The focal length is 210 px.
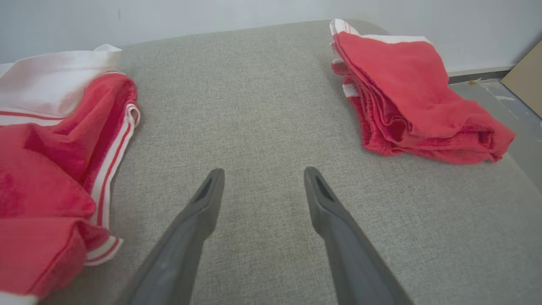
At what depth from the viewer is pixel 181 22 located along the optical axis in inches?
16.98

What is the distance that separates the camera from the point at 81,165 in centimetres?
15.7

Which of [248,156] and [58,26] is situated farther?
[58,26]

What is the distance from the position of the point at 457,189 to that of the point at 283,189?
15.9 cm

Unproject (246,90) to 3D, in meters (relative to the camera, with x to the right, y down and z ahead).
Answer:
(-0.029, -0.087, 0.233)

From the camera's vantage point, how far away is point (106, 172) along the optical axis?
170mm

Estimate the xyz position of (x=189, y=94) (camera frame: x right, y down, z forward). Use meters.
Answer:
(-0.092, -0.081, 0.228)

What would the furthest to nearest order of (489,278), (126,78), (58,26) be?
(58,26), (126,78), (489,278)

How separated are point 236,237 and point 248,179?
0.05m

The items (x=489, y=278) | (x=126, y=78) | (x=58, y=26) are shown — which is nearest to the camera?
(x=489, y=278)

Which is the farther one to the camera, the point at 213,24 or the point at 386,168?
the point at 213,24

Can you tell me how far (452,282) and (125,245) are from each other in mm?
245

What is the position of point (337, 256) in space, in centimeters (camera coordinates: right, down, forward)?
(2.3, 3.0, 7.0)

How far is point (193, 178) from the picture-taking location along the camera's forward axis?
6.90 inches

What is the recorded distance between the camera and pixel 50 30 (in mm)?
383

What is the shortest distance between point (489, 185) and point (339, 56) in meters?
0.20

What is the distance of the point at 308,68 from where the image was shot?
258mm

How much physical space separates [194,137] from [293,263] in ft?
0.46

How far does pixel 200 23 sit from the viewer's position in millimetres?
439

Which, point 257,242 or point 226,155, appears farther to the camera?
point 226,155

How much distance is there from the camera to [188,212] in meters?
0.08

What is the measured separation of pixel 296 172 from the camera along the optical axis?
0.597 feet

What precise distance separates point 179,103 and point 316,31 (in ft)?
0.81
